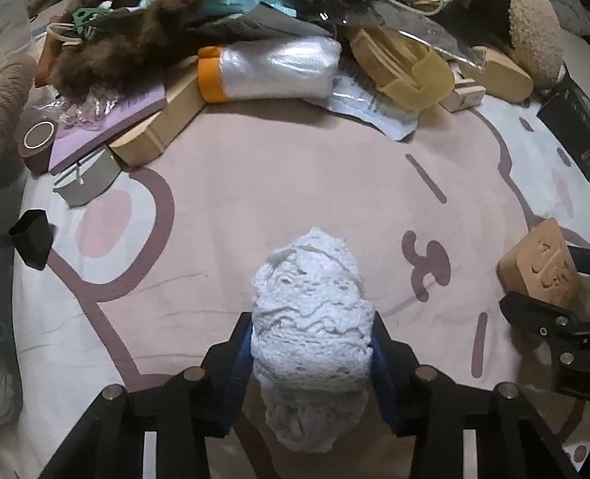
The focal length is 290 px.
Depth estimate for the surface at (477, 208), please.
Close to 152 millimeters.

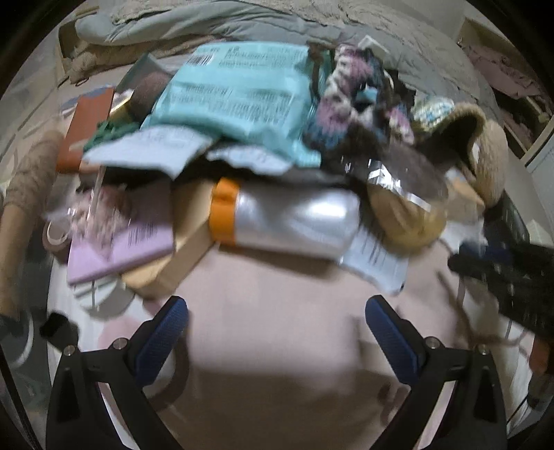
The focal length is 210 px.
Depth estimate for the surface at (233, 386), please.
Close to 103 millimeters.

